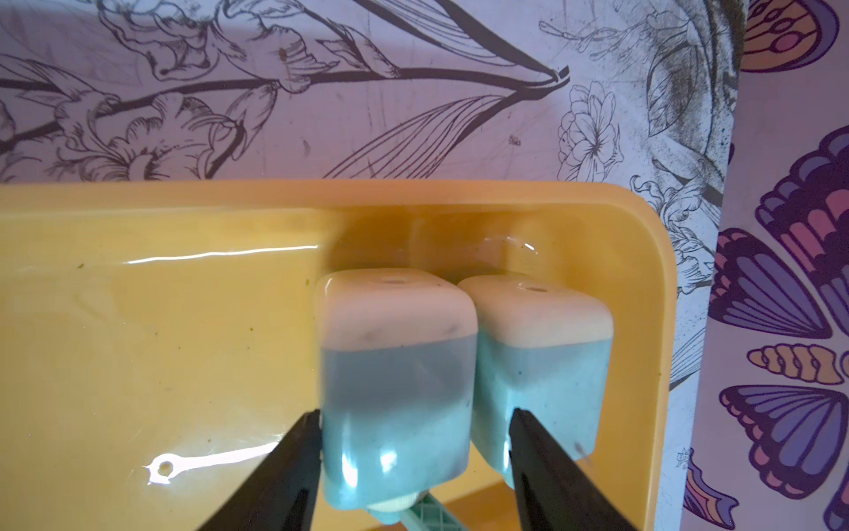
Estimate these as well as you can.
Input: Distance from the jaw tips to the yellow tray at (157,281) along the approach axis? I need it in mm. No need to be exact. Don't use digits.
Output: Fifty-nine millimetres.
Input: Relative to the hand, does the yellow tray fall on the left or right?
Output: Left.
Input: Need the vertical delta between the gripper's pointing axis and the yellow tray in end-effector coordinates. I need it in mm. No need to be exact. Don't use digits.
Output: Up: seventeen millimetres.
